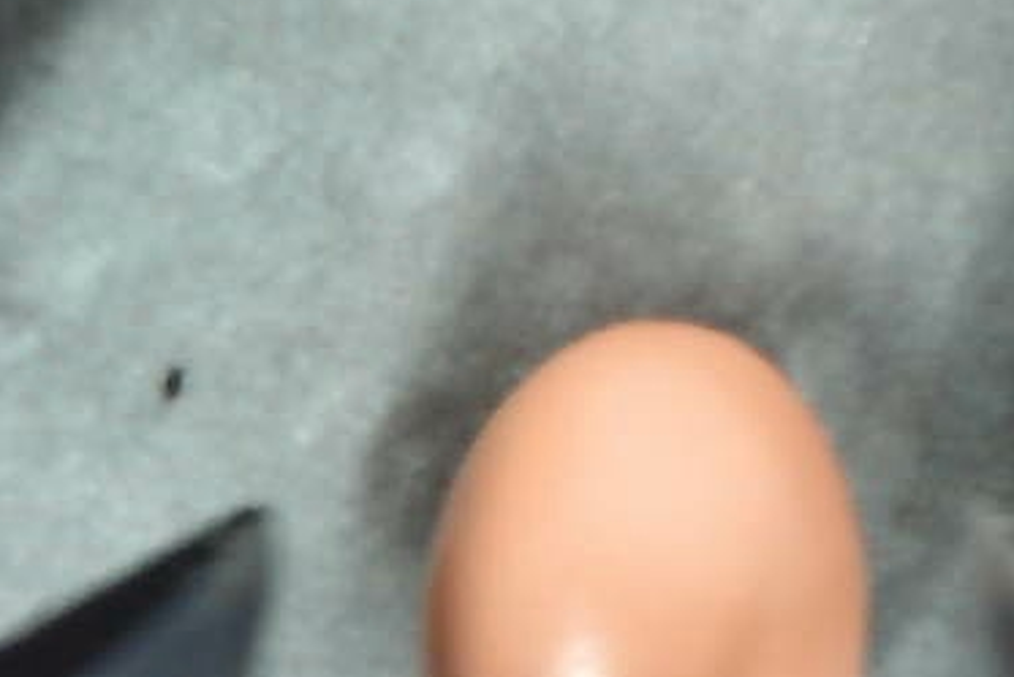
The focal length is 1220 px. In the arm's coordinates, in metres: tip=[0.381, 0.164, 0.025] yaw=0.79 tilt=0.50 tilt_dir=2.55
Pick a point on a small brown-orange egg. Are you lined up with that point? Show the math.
Small brown-orange egg: at (648, 604)
Spot straight below the gripper: (648, 537)
Gap right in the picture ≈ 0.002 m
Gap up in the picture ≈ -0.004 m
Picture right, in the arm's axes = (cos(yaw), sin(yaw)) = (cos(0.79), sin(0.79)) = (0.704, 0.710)
Picture up, in the arm's axes = (-sin(yaw), cos(yaw)) = (-0.710, 0.704)
Move = gap right * picture right + gap up * picture up = 0.002 * (0.704, 0.710) + (-0.004) * (-0.710, 0.704) = (0.004, -0.001) m
Goal = tip + move = (0.381, 0.164) + (0.004, -0.001) = (0.385, 0.163) m
Distance to move = sqrt(0.004^2 + (-0.001)^2) = 0.004 m
Lined up (within 0.02 m)? 0.004 < 0.02, so yes
